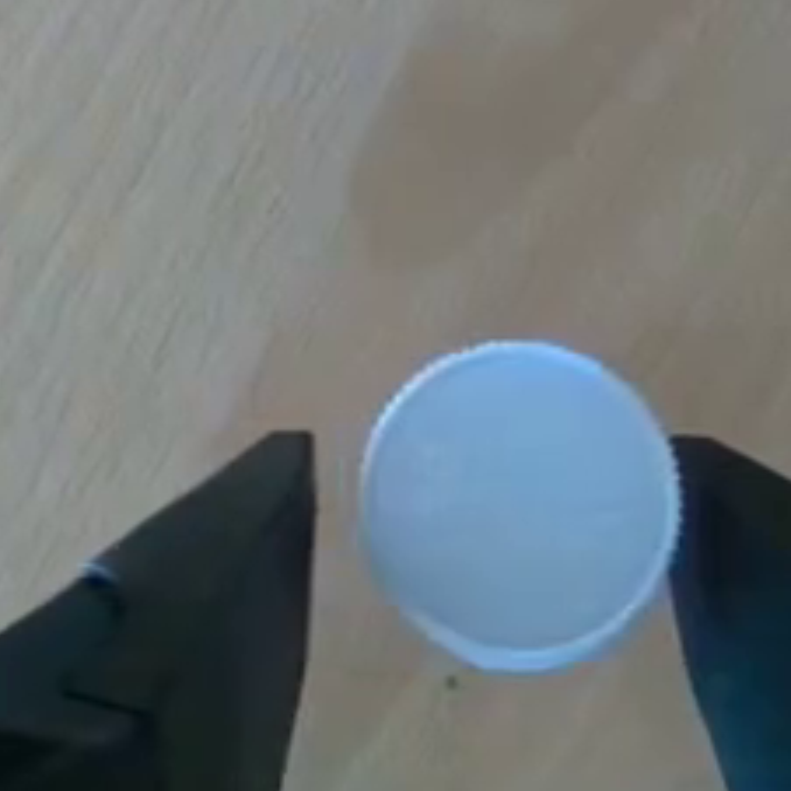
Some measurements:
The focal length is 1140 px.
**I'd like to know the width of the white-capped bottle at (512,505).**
Around 26 mm, I'd say.

